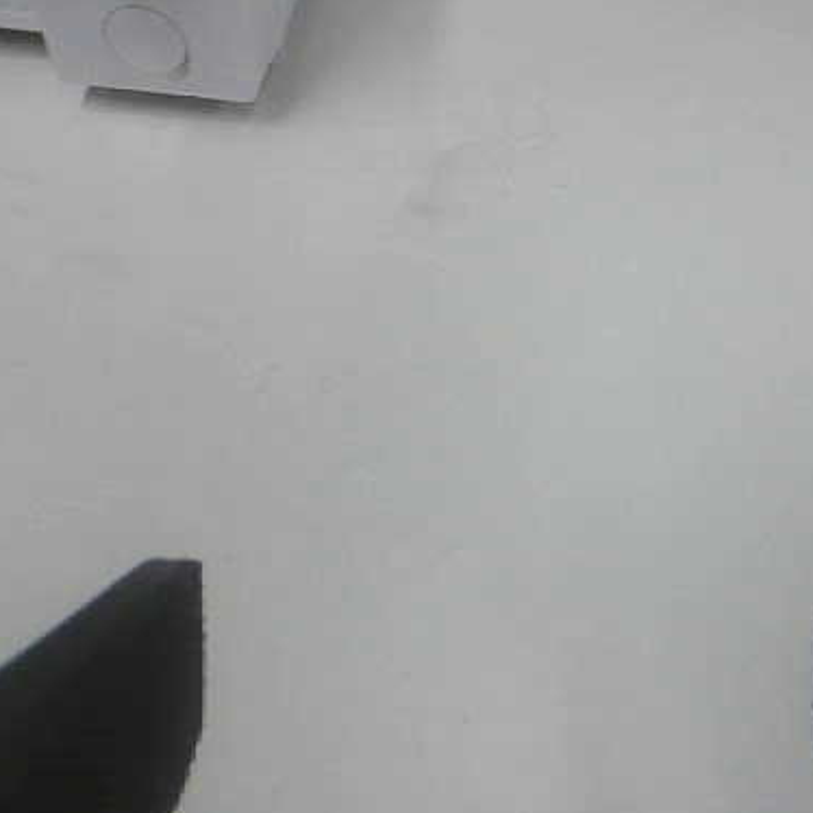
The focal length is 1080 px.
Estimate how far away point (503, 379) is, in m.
0.441
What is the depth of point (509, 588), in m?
0.384
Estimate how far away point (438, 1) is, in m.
0.600
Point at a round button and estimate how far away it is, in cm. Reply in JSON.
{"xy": [146, 35], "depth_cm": 48.0}
